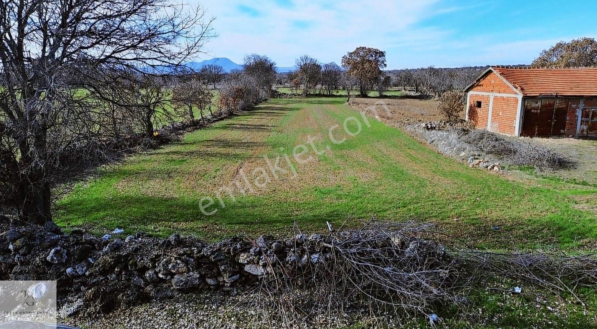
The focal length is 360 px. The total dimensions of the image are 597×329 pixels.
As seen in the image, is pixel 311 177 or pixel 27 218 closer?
pixel 27 218

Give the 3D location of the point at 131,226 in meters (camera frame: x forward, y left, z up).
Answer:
(7.62, 3.58, -1.33)

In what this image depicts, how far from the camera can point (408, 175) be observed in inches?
475

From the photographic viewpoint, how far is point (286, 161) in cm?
1447

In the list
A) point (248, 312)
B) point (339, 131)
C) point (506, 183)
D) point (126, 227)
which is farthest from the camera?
point (339, 131)

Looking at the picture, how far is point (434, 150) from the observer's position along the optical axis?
16.3m

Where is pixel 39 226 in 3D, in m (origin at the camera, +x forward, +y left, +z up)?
(5.54, 4.03, -0.97)

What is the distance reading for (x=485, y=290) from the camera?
13.0ft

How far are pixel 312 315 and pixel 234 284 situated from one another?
1004mm

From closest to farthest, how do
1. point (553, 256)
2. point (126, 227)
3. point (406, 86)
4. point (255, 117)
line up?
point (553, 256) → point (126, 227) → point (255, 117) → point (406, 86)

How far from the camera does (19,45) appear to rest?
567cm

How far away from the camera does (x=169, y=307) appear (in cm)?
380

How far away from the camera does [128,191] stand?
34.2 ft

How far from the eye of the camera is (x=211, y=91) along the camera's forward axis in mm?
29457

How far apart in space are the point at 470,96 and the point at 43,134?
2343 cm

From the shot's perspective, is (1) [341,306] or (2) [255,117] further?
(2) [255,117]

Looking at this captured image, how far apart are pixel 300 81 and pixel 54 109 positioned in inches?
2400

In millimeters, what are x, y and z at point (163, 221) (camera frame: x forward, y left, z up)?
(8005, 3030, -1287)

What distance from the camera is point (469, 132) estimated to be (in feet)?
56.6

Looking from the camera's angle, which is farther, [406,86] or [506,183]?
[406,86]

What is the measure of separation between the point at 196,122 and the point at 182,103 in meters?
18.3

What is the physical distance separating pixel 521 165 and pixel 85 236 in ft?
44.1

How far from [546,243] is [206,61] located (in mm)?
7501
